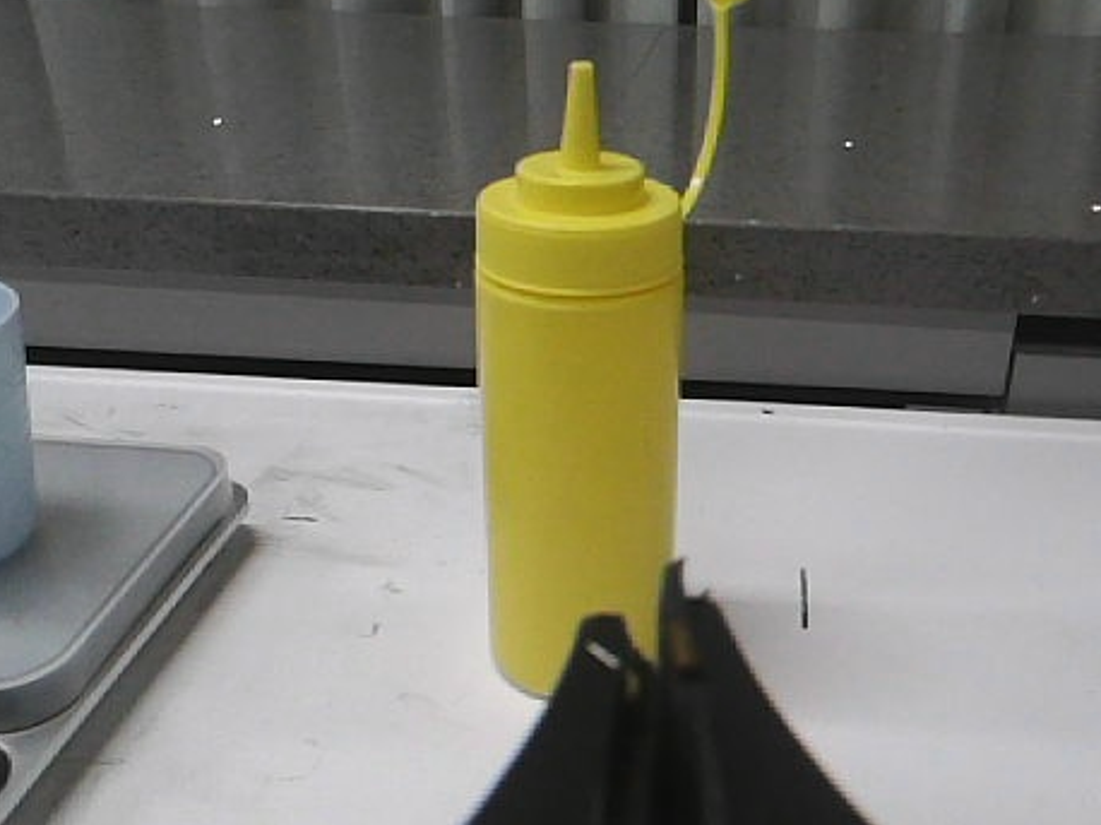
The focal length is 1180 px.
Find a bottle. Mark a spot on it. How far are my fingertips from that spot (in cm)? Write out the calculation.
Where the fingertips would meet: at (662, 701), depth ~ 11.7 cm
Bottle: at (578, 253), depth ~ 31.7 cm
Forward = object depth - fingertip depth = 31.7 - 11.7 = 20.0 cm
Right of the fingertips ~ -1.8 cm
Down from the fingertips ~ -6.5 cm
Total distance = sqrt(forward**2 + right**2 + down**2) = sqrt(20.0**2 + (-1.8)**2 + (-6.5)**2) = 21.1 cm
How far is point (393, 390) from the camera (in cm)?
60.5
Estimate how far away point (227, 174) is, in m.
0.622
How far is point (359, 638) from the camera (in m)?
0.421
